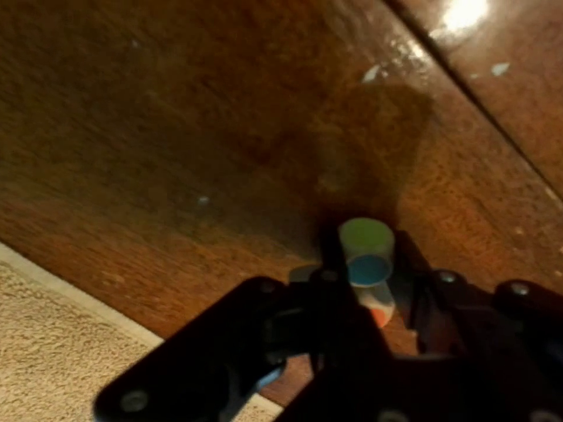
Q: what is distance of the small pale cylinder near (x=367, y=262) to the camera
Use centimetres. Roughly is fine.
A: approximately 16 cm
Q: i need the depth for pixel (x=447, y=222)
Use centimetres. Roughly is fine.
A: approximately 17 cm
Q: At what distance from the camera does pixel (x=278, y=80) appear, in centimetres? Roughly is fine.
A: approximately 13 cm
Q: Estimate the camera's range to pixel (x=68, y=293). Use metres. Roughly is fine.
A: approximately 0.18 m
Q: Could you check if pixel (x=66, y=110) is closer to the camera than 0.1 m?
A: no
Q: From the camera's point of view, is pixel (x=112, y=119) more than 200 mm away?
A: no
